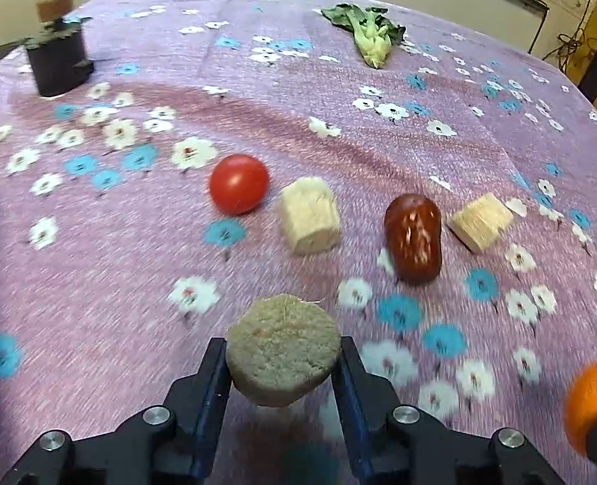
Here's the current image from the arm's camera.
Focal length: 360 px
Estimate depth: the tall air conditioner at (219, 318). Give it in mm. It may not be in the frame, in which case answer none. none
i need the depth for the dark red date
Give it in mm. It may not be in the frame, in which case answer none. 165
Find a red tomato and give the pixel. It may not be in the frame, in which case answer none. (238, 184)
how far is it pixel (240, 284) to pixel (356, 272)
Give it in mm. 57
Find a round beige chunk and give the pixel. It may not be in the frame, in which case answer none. (281, 349)
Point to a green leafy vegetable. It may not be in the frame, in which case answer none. (370, 32)
